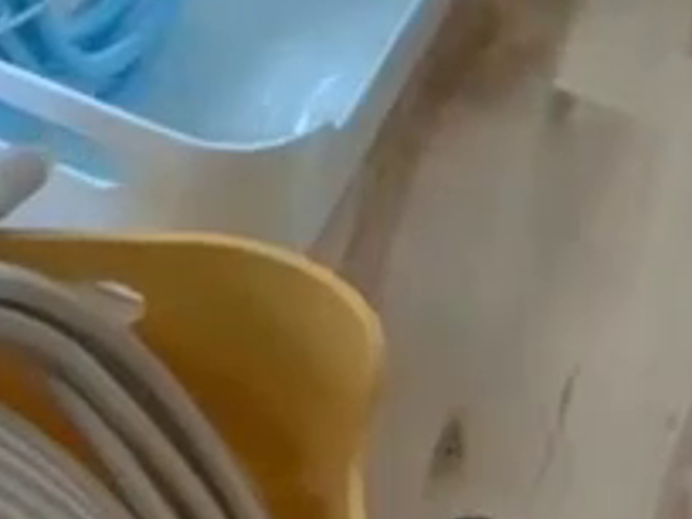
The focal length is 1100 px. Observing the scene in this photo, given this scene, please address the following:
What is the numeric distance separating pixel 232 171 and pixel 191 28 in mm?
139

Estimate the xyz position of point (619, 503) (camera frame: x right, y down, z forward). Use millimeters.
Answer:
(76, 68, 297)

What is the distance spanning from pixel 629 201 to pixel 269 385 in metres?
0.17

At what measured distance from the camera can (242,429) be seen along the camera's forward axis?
0.26 m

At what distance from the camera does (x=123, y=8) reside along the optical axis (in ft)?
1.10

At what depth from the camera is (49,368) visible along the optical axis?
0.23 m

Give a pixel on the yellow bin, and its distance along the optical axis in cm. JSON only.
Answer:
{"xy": [320, 381], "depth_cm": 24.4}

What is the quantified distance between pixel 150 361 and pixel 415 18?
0.477 ft

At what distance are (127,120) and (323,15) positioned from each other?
0.16 meters

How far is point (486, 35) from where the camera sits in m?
0.41

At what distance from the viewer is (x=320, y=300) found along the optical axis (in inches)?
9.23

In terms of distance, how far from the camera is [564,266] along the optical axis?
0.35 m

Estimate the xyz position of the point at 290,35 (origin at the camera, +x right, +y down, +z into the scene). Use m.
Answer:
(-0.017, -0.075, 0.389)

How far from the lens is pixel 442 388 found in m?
0.32

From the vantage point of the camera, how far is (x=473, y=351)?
0.32 metres
